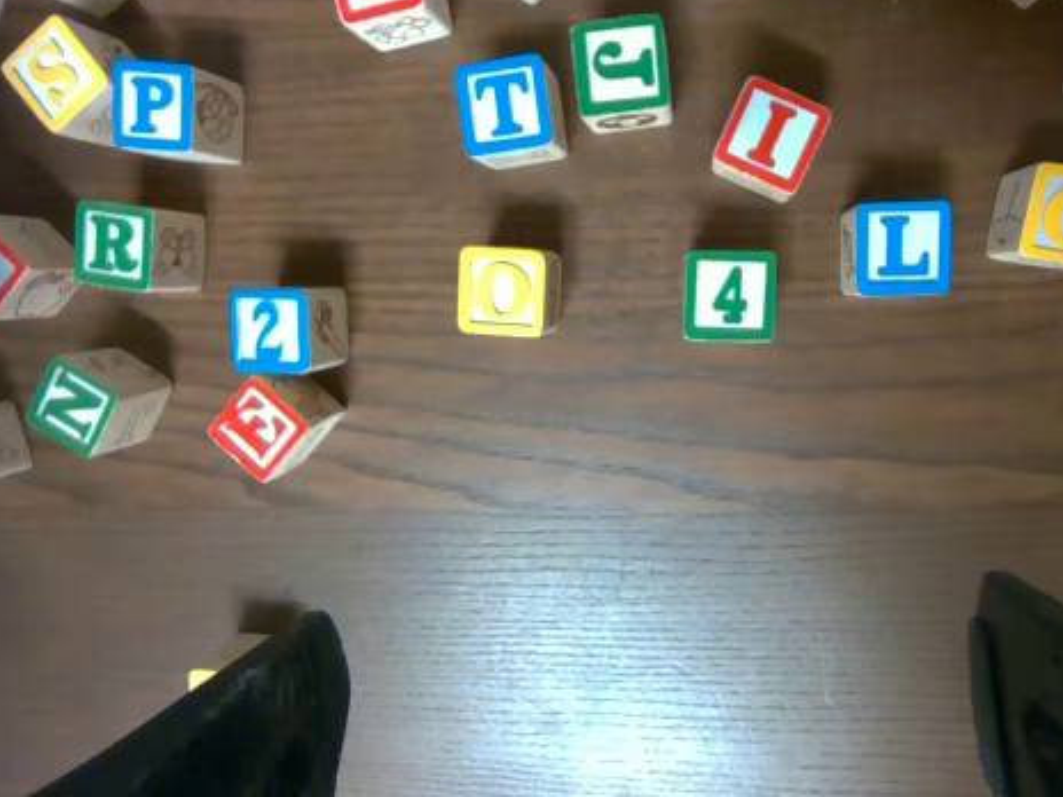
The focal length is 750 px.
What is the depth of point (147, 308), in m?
0.302
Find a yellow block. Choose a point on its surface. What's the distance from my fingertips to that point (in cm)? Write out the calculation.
Where the fingertips would meet: pixel (632, 654), depth ≈ 9.5 cm
Yellow block: pixel (507, 273), depth ≈ 25.6 cm
Forward = object depth - fingertip depth = 25.6 - 9.5 = 16.1 cm
Right of the fingertips ≈ -4.3 cm
Down from the fingertips ≈ -7.2 cm
Distance = √(forward² + right² + down²) = √(16.1² + (-4.3)² + (-7.2)²) = 18.2 cm
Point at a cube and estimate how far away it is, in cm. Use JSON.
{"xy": [1061, 204], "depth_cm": 23.6}
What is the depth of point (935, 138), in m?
0.266
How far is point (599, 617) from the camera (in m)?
0.303
